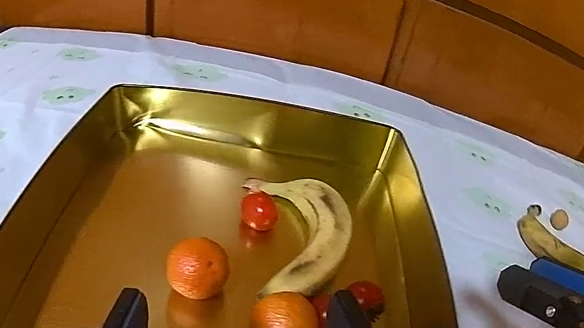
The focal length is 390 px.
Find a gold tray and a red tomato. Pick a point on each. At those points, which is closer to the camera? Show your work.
Gold tray: at (151, 170), depth ≈ 33.8 cm
Red tomato: at (258, 204), depth ≈ 28.3 cm
Comparison: 28.3 < 33.8
Answer: red tomato
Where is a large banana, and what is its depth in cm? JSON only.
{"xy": [325, 210], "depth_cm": 28.2}
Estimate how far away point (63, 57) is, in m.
0.50
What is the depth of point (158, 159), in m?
0.35
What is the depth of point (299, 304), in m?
0.21
